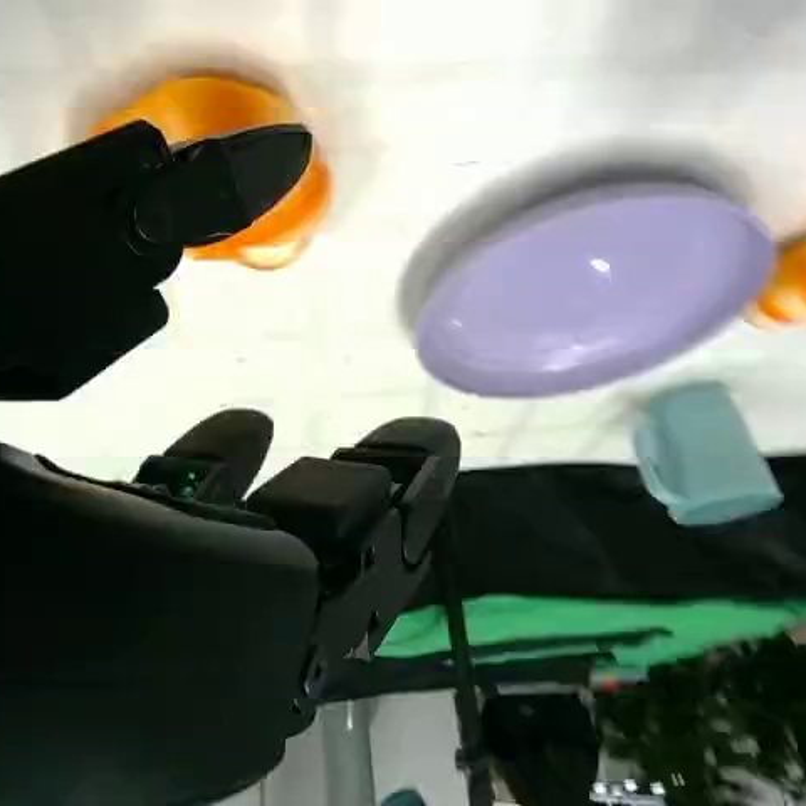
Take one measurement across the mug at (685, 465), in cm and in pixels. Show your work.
Actual size ≈ 9.1 cm
Edge pixels: (645, 486), (749, 434)
Apparent size = √((749 - 645)² + (486 - 434)²) = 116 px
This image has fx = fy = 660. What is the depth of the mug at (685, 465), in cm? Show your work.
Distance from the camera = focal length · actual size / apparent size = 660 · 9.1 / 116 = 51.8 cm
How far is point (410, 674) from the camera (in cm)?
109.9
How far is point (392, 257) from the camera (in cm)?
35.3
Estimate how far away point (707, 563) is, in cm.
93.5
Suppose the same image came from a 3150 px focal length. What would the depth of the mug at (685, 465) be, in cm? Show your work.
Distance from the camera = focal length · actual size / apparent size = 3150 · 9.1 / 116 = 247.1 cm
